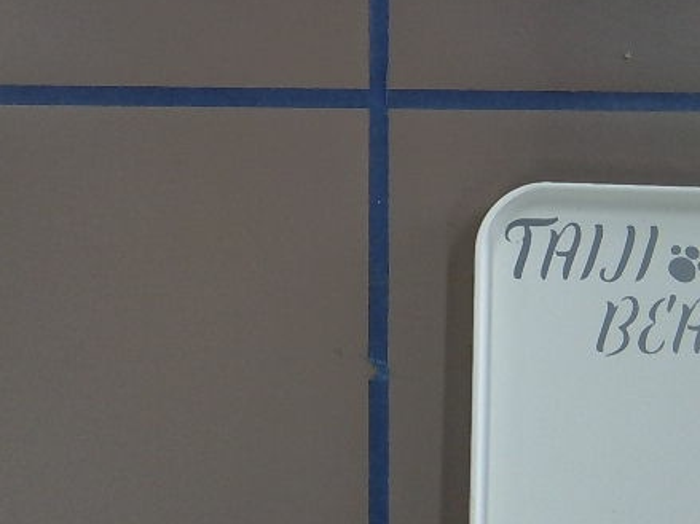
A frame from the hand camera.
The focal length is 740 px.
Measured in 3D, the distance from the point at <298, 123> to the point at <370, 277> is 9 centimetres.
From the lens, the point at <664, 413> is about 38 centimetres away.
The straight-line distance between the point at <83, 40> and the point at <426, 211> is 19 centimetres.
